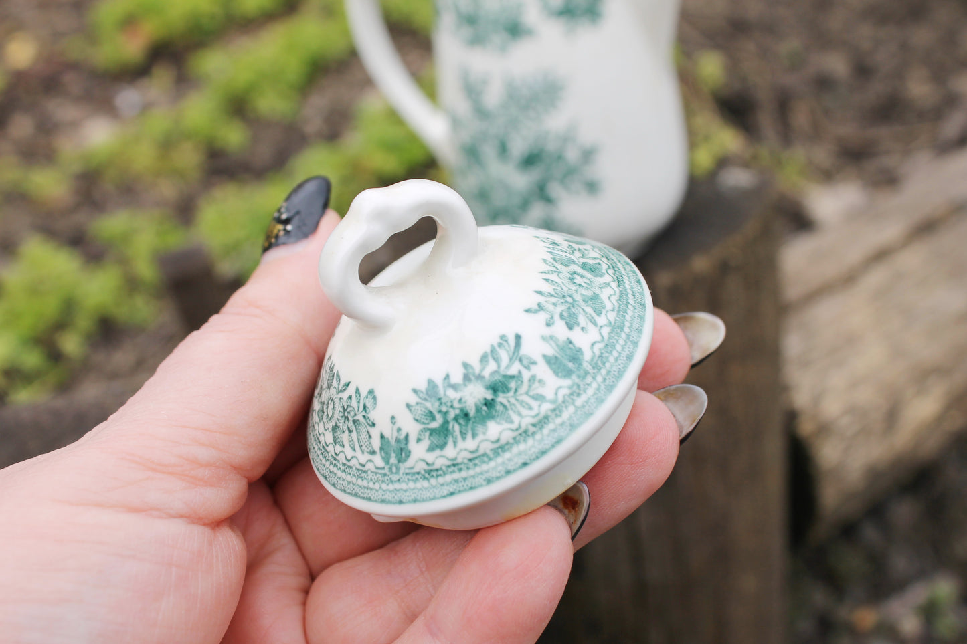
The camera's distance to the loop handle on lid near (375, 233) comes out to 198 millimetres.
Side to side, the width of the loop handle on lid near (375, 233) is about 30 millimetres.
